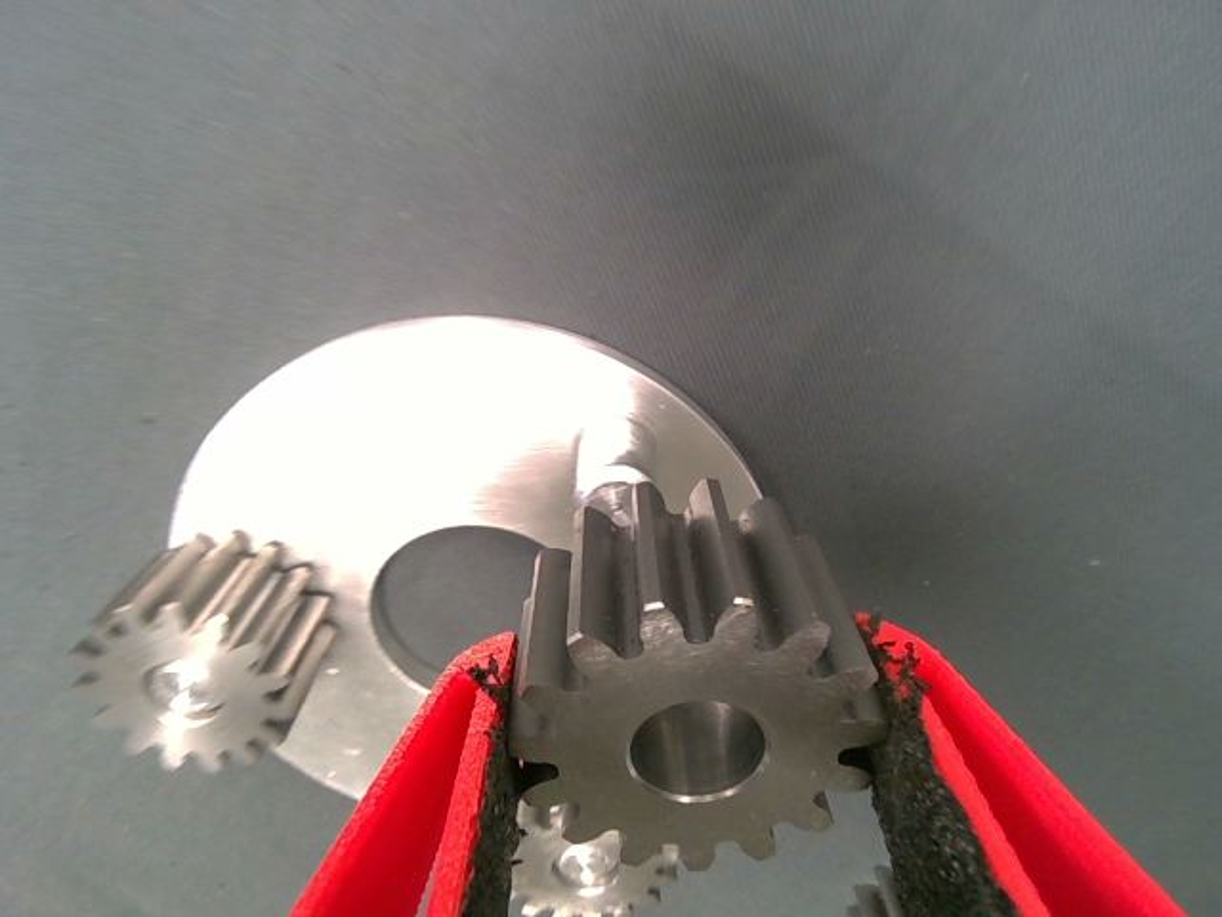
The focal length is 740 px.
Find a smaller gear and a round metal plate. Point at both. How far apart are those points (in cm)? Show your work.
Smaller gear: at (201, 660), depth ≈ 13.6 cm
Round metal plate: at (405, 430), depth ≈ 14.6 cm
Gap in the image plane ≈ 5.6 cm
Depth gap = 14.6 − 13.6 = 1.0 cm
Distance = √(gap in the image plane² + depth gap²) = √(5.6² + 1.0²) = 5.7 cm
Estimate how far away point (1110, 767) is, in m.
0.20
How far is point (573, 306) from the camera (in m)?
0.14
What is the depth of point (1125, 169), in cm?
14.0
